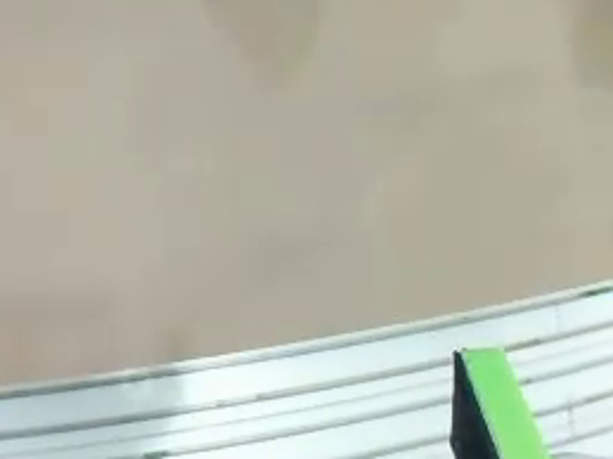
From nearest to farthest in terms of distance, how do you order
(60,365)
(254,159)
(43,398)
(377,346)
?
1. (60,365)
2. (254,159)
3. (43,398)
4. (377,346)

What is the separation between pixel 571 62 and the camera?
58.0 centimetres

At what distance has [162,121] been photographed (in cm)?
50.5

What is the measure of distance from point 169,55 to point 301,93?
0.279 feet

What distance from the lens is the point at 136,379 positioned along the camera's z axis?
2.047 ft

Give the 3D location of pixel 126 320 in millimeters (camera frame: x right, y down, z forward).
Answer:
(-103, 54, 490)

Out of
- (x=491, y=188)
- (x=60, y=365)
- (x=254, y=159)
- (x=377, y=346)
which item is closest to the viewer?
(x=60, y=365)

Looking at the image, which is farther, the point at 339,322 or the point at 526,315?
the point at 526,315

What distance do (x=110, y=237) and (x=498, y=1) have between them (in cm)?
30.5

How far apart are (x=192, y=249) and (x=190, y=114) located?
0.081 metres

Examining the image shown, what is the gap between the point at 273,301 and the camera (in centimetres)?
51.4

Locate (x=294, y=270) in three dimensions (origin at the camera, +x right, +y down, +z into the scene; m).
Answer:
(-0.007, 0.025, 0.518)

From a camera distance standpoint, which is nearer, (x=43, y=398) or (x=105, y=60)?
(x=105, y=60)

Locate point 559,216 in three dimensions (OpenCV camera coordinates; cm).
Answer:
(17.2, -0.7, 56.8)

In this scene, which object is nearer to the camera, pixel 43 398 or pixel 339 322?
pixel 339 322

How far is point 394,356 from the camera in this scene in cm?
67.6

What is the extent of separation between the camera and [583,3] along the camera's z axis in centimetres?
58.7

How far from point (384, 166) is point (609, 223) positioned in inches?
6.75

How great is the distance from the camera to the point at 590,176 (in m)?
0.576

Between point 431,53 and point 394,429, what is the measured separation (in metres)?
0.298

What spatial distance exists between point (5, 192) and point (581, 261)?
375 millimetres

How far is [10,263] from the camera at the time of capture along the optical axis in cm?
47.6

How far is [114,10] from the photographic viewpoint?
1.648 feet
